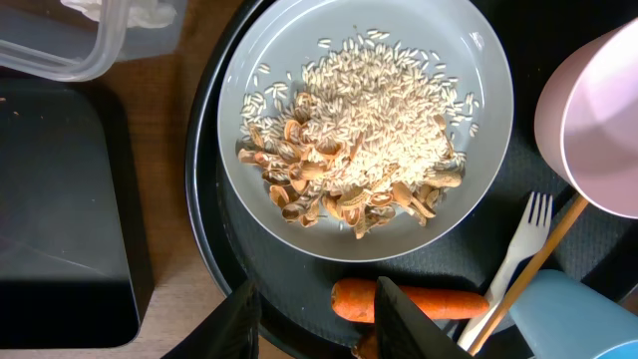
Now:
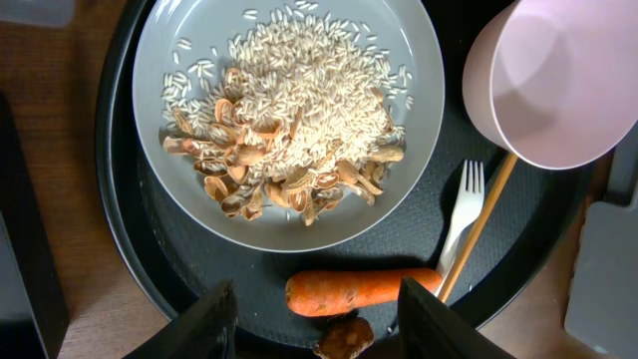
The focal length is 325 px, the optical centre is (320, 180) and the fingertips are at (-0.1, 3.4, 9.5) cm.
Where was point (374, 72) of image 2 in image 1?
[439, 99]
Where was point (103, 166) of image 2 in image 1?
[189, 168]
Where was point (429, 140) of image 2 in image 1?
[491, 170]
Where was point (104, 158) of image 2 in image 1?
[191, 161]
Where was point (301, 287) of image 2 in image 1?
[346, 293]
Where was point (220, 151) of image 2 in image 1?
[286, 164]
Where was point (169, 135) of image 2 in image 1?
[244, 146]
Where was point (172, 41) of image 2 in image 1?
[254, 66]
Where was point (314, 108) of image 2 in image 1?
[375, 134]
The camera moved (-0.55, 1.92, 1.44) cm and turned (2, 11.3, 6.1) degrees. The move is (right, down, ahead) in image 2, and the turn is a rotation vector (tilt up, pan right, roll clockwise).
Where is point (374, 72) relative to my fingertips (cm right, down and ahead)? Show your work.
Match in image 1: (439, 99)
Lens distortion: small
Corrected for the turn = (439, 99) rotated by (-2, -11.3, -6.1) degrees = (362, 106)
Parallax in y = 106 - 72 = 34 px
Pixels from centre = 106 - 180 = -74 px
Depth = (focal length * move down - pixels from centre * move ahead) / parallax = (325 * 1.92 - (-74) * 1.44) / 34 = (624 - (-106.56)) / 34 = 730.56 / 34 = 21.5 cm
Right of the camera = (x - centre x) * depth / focal length = (374 - 320) * 21.5 / 325 = 3.6 cm
Down from the camera = (y - centre y) * depth / focal length = (72 - 180) * 21.5 / 325 = -7.1 cm
Offset = (right, down, depth) - fingertips = (3.6, -7.1, 21.5) - (-0.1, 3.4, 9.5) = (3.7, -10.5, 12.0) cm
Between the fingers? no
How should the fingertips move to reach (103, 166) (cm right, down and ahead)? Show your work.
Match in image 1: (189, 168)
Lens distortion: small
Corrected for the turn = (189, 168) rotated by (-2, -11.3, -6.1) degrees = (107, 198)
Parallax in y = 198 - 166 = 32 px
Pixels from centre = 198 - 180 = 18 px
Depth = (focal length * move down - pixels from centre * move ahead) / parallax = (325 * 1.92 - 18 * 1.44) / 32 = (624 - 25.92) / 32 = 598.08 / 32 = 18.7 cm
Right of the camera = (x - centre x) * depth / focal length = (103 - 320) * 18.7 / 325 = -12.5 cm
Down from the camera = (y - centre y) * depth / focal length = (166 - 180) * 18.7 / 325 = -0.8 cm
Offset = (right, down, depth) - fingertips = (-12.5, -0.8, 18.7) - (-0.1, 3.4, 9.5) = (-12.4, -4.2, 9.2) cm
Between the fingers? no
